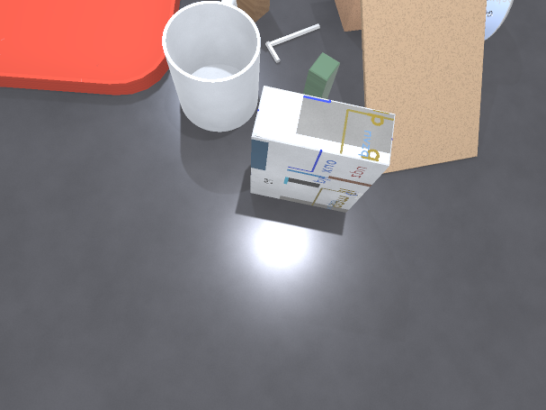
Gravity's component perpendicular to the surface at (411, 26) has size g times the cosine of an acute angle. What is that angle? around 37°
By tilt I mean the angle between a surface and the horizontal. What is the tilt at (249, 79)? around 90°
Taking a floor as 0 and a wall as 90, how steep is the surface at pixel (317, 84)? around 90°
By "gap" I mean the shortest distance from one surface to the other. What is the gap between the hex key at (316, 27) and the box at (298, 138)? around 10 cm
